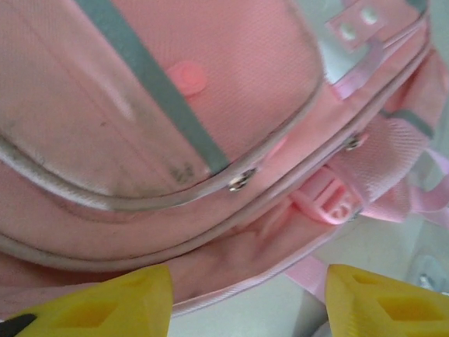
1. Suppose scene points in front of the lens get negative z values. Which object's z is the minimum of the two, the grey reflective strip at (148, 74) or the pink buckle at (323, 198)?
the pink buckle
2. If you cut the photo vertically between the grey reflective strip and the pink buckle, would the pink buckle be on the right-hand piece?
yes
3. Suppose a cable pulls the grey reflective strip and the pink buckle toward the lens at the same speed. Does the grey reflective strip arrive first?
yes
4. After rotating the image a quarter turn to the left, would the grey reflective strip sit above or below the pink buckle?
below
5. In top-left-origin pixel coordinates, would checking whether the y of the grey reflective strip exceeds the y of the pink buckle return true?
no
